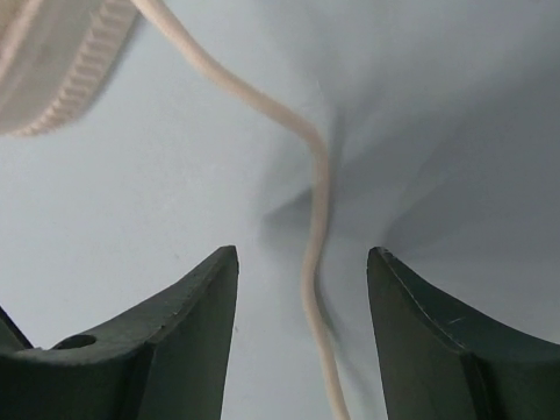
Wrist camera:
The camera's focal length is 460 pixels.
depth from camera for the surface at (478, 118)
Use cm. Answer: roughly 12.3 cm
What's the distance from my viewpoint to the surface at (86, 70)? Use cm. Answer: roughly 15.7 cm
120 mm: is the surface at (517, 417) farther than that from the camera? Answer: no
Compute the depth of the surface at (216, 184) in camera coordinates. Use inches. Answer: roughly 6.6 in
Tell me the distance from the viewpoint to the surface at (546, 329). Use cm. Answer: roughly 13.8 cm
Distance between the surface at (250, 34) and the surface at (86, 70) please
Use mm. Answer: roughly 59 mm
